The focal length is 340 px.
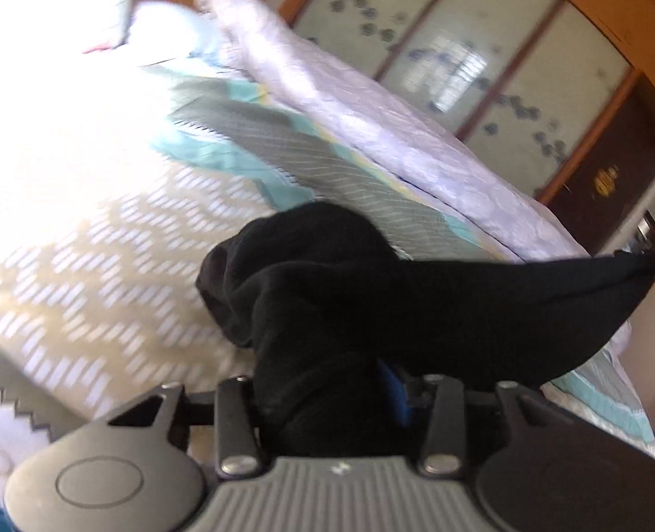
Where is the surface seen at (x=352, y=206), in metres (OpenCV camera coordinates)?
(0.032, -0.077, 0.438)

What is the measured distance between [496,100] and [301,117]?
66.54 inches

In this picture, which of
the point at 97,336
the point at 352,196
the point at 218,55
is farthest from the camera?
the point at 218,55

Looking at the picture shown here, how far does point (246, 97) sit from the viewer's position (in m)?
0.551

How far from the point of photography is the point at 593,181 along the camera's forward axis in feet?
5.879

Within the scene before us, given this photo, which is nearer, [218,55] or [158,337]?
[158,337]

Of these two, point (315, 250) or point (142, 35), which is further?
point (142, 35)

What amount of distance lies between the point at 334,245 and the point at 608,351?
38.17 inches

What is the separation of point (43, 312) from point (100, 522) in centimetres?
13.7

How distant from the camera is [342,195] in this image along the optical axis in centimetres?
44.5

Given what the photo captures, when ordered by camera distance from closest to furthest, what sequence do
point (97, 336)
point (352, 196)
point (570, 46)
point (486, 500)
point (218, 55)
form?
point (486, 500)
point (97, 336)
point (352, 196)
point (218, 55)
point (570, 46)

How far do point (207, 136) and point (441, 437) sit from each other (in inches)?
15.26

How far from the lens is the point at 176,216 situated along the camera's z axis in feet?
0.777

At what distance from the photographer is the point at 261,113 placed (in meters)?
0.516

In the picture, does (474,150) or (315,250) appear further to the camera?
(474,150)

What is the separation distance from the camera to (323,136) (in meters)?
0.625

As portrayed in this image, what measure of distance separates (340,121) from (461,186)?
0.361 m

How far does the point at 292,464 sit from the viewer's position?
58 millimetres

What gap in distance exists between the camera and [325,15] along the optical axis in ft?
5.730

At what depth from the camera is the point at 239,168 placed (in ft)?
1.133

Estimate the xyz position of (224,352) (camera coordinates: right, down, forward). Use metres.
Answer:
(-0.056, 0.046, 0.175)

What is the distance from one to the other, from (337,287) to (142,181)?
0.199 meters

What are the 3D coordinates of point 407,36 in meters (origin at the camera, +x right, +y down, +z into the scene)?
(0.469, -1.409, 1.706)
